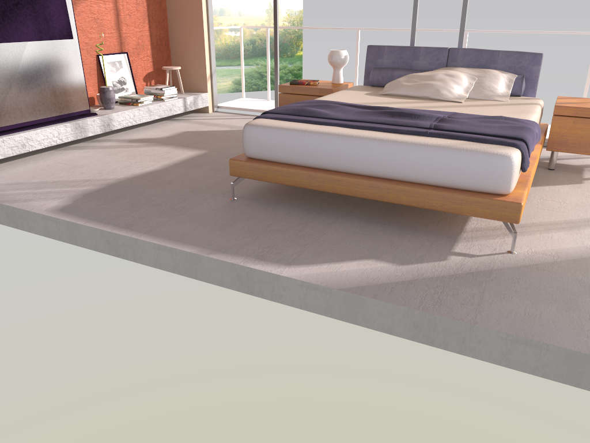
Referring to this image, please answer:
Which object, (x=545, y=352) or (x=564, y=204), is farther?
(x=564, y=204)

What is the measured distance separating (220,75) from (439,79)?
20387 millimetres

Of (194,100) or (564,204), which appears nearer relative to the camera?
(564,204)

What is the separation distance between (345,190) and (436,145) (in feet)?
2.10

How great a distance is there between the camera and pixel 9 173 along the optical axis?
4.36 metres

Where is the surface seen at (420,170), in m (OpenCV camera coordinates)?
(0.75, -0.31, 3.08)

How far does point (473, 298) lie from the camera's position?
8.16 ft

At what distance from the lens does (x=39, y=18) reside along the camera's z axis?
184 inches

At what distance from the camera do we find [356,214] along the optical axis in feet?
11.5

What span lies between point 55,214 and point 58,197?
1.18ft

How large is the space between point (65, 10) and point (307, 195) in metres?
3.12

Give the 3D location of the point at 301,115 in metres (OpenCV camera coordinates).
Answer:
(0.04, -0.77, 3.72)

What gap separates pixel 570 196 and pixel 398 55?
2.25 metres

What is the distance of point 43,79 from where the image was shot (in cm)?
479

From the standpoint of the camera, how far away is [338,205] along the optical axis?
368cm

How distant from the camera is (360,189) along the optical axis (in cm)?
326

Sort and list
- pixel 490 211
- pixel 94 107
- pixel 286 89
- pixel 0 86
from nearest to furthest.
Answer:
1. pixel 490 211
2. pixel 0 86
3. pixel 286 89
4. pixel 94 107

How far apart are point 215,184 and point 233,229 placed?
0.95 meters

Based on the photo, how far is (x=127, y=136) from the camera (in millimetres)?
5635

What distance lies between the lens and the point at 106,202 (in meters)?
3.73

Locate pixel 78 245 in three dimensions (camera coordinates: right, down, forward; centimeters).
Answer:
(-145, 16, 343)

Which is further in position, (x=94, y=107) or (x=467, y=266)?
(x=94, y=107)

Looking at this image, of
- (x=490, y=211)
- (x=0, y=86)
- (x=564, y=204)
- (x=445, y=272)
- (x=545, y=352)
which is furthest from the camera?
(x=0, y=86)
